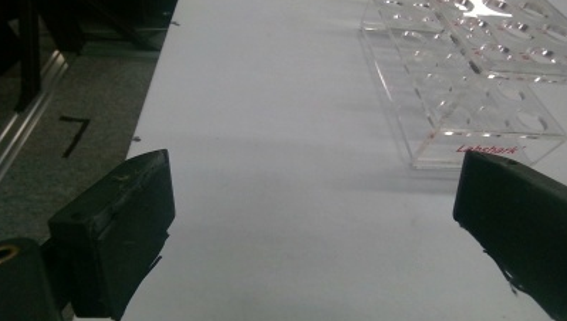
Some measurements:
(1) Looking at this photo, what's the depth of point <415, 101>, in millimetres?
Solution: The camera is 223 millimetres from point <415, 101>.
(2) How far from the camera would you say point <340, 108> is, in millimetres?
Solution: Approximately 210 millimetres.
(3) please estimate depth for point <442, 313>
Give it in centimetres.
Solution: It's about 13.8 centimetres away.
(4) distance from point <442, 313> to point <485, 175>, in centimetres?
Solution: Just about 8.4 centimetres.
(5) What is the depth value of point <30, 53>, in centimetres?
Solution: About 99.3 centimetres from the camera.
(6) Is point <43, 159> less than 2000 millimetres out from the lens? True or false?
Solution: true
